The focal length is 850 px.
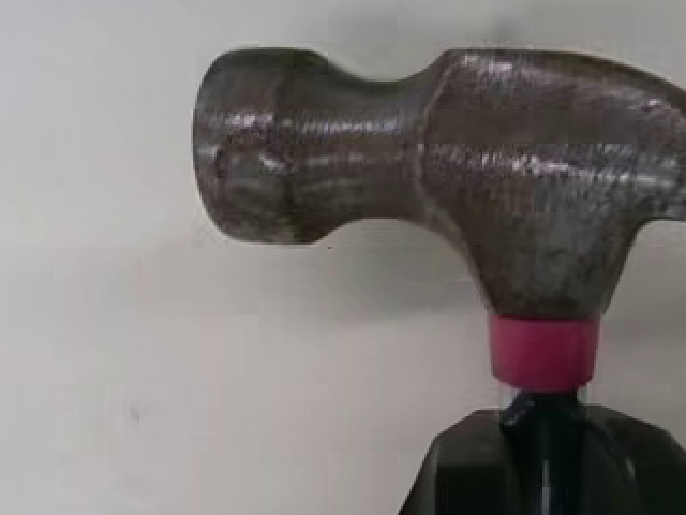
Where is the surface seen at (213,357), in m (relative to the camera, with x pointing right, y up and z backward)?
(-0.019, -0.015, -0.128)

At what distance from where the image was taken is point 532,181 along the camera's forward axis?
8.2 cm

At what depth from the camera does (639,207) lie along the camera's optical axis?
0.081m

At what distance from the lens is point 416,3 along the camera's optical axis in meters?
0.112

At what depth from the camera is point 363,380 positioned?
11.8 cm

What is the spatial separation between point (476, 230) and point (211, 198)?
29mm

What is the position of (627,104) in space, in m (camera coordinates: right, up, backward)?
(0.028, 0.015, -0.081)

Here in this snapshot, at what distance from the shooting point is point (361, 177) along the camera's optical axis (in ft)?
0.289

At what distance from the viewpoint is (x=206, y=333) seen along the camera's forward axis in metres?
0.127

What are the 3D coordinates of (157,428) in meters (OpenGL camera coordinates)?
(-0.028, -0.027, -0.134)

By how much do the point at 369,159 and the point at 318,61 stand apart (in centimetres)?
1.3

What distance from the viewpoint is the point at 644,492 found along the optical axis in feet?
0.227

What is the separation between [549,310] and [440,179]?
0.018 m

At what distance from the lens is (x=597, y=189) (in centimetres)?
8.1

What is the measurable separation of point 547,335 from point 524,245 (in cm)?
1.0

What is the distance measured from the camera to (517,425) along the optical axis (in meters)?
0.089

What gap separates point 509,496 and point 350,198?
0.035 m
